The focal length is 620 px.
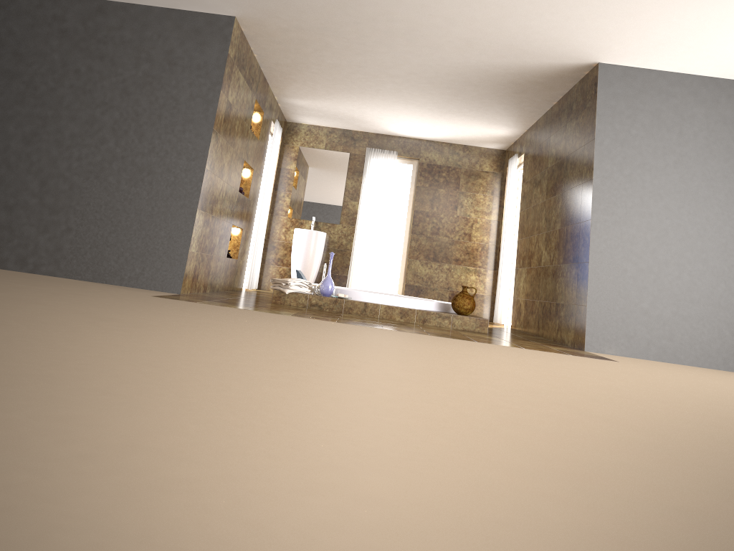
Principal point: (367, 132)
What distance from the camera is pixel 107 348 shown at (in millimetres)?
1896

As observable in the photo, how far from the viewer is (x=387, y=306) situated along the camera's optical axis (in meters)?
5.70

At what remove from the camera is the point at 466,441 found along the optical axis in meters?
1.33

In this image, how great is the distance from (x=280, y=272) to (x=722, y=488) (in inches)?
315

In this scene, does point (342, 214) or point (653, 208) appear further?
point (342, 214)

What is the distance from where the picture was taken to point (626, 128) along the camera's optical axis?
5.46 meters

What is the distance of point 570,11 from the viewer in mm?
4724

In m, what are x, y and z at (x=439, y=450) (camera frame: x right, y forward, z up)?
(0.14, 1.22, -0.63)

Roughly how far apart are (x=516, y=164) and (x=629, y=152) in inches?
117

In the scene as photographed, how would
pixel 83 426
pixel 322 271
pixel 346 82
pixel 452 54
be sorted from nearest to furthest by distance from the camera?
pixel 83 426, pixel 452 54, pixel 346 82, pixel 322 271

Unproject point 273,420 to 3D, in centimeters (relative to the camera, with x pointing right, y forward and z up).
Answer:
(-19, 128, -59)

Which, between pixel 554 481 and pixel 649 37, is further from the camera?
pixel 649 37

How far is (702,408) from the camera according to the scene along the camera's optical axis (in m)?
2.43

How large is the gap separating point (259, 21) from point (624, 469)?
16.5ft

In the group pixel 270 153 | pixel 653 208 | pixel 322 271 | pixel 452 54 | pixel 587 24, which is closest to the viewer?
pixel 587 24

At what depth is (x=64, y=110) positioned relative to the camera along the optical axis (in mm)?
5496

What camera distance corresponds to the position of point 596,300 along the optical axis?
5.12 m

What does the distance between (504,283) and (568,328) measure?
254cm

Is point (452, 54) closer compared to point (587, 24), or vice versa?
point (587, 24)

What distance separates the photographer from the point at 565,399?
7.04ft

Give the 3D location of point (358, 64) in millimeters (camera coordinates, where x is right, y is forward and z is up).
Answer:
(-87, 6534, 716)

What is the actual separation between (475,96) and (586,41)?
1.95 metres

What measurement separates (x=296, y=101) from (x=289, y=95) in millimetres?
273
